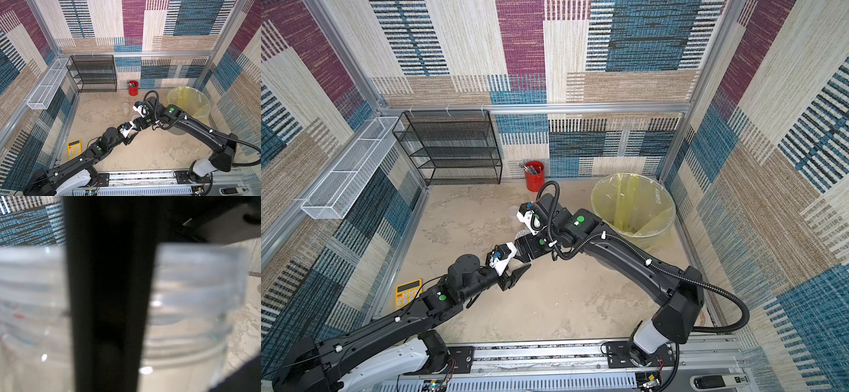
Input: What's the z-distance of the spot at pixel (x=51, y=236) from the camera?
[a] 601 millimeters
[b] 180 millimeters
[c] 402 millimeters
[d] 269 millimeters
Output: a
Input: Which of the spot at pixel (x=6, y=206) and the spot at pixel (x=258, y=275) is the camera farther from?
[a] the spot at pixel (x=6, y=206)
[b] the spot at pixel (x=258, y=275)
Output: b
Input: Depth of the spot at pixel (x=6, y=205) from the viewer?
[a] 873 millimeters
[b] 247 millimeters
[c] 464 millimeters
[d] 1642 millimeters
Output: c
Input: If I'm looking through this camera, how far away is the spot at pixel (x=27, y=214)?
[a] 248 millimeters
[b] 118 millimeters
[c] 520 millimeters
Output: c
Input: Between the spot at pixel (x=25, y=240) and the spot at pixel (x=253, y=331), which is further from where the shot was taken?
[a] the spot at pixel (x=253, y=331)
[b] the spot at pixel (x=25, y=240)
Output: b
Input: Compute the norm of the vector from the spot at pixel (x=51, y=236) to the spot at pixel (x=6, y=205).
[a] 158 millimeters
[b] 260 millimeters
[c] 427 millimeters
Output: a
